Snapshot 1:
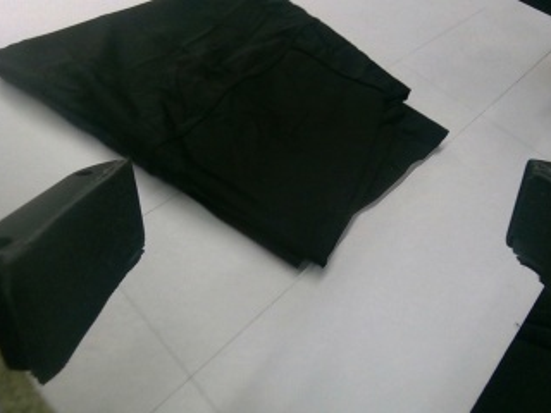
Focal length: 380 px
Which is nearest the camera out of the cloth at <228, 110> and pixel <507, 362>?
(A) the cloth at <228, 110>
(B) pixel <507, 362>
B
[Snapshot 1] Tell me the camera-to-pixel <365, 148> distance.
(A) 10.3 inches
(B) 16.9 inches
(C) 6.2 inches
A
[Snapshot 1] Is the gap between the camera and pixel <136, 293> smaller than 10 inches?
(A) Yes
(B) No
A
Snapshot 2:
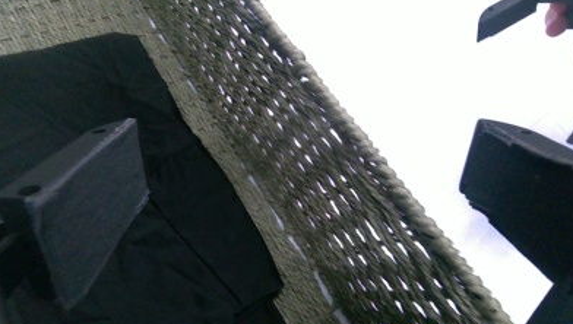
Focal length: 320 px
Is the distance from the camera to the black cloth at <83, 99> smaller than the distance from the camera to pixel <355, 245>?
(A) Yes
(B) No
B
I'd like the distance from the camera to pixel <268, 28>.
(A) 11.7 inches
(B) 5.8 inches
B
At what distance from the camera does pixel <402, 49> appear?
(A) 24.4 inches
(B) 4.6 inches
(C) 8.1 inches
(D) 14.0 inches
D
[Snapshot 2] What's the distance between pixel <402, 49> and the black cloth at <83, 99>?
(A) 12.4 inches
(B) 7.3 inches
A
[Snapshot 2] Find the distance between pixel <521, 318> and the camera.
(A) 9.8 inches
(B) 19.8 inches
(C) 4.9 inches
A
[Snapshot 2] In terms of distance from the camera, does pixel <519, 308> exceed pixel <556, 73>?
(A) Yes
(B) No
B
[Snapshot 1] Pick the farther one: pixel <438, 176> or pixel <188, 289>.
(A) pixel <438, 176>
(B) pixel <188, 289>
A
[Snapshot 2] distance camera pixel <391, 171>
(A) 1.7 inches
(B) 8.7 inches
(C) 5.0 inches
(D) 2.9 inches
C
